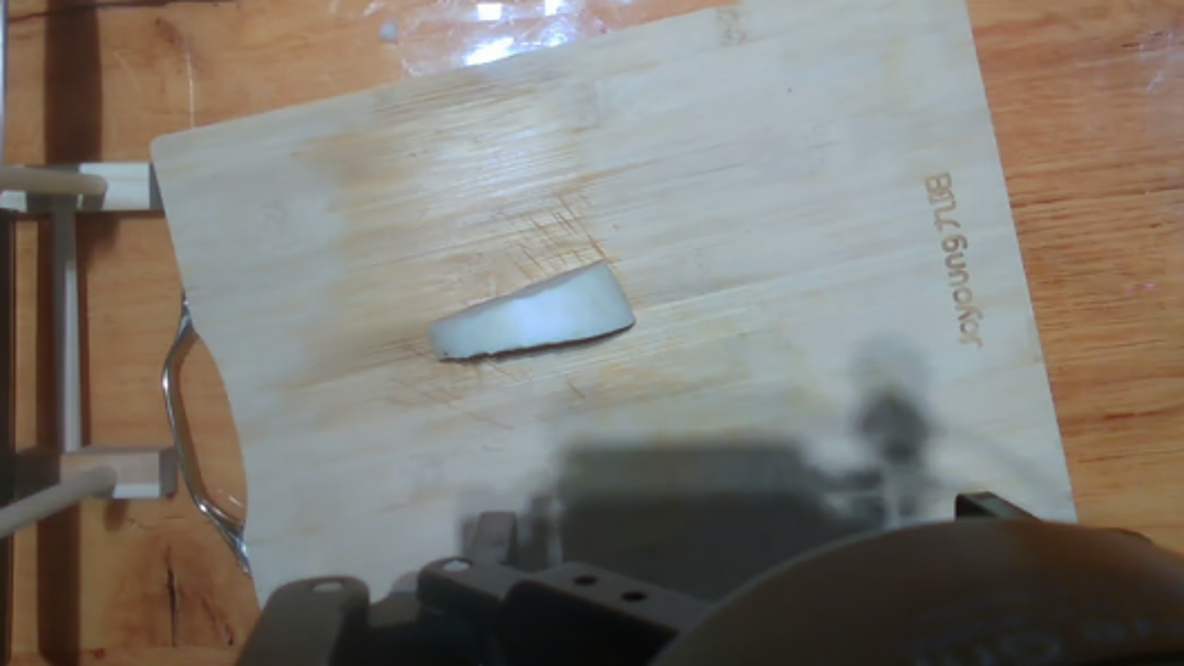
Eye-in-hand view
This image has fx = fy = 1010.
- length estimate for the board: 32.2 centimeters
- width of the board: 21.5 centimeters
